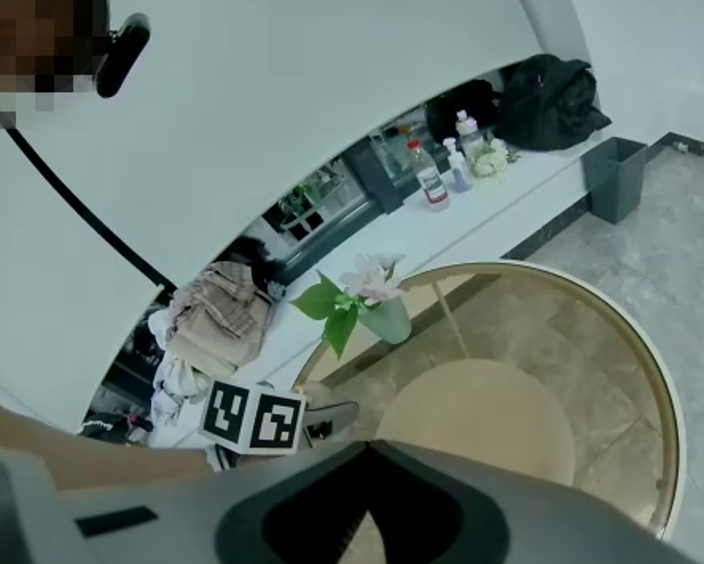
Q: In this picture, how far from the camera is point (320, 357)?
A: 19.5 inches, roughly.
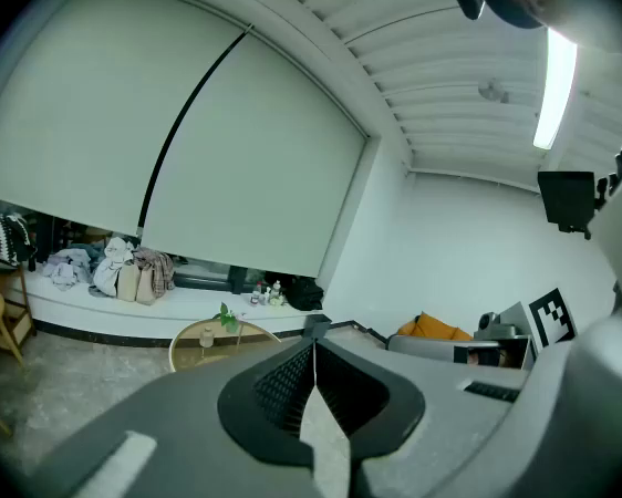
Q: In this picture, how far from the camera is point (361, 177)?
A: 74.3 inches, roughly.
